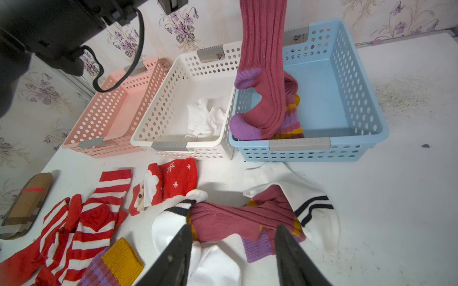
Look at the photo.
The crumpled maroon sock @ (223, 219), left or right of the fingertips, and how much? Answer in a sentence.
The TCP must translate sideways to align with the crumpled maroon sock @ (223, 219), by 12 mm left.
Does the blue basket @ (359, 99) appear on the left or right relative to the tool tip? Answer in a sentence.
The blue basket @ (359, 99) is positioned to the gripper's right.
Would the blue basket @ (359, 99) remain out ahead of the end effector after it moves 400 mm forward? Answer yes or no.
No.
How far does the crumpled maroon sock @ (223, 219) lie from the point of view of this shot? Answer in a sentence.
From the lens, the crumpled maroon sock @ (223, 219) is about 248 mm away.
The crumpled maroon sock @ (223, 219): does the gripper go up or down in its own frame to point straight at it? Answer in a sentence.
In the gripper's frame, the vertical direction toward the crumpled maroon sock @ (223, 219) is down.
